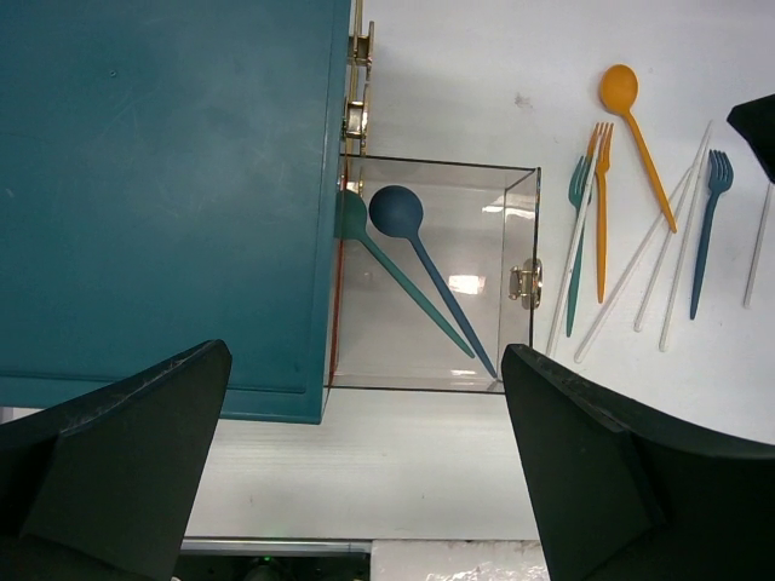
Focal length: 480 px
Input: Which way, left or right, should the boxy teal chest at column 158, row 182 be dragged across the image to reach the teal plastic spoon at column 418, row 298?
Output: right
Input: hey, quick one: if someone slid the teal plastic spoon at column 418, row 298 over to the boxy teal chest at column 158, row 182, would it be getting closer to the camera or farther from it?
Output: closer
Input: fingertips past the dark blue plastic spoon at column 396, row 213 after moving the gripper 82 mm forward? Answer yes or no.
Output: no
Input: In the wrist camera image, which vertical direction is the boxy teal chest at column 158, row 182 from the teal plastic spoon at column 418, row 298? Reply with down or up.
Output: up
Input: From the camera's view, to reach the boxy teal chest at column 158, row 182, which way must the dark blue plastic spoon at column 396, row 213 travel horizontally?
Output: left
